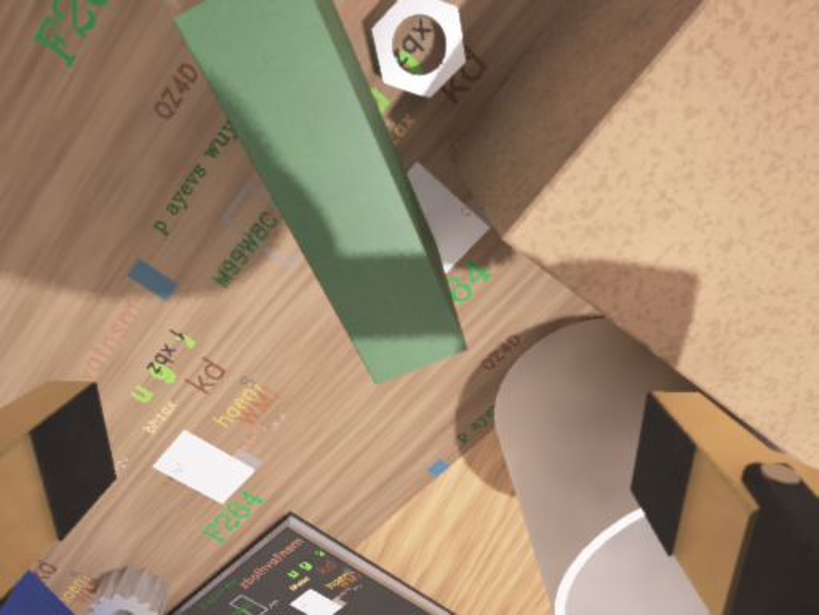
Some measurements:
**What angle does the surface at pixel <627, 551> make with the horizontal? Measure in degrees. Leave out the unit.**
90

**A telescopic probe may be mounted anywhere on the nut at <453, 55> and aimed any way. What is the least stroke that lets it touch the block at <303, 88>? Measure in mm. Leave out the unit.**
5

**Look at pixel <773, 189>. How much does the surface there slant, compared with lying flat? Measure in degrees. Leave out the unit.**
0

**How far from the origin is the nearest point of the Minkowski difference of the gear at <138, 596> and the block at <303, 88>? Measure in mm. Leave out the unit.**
205

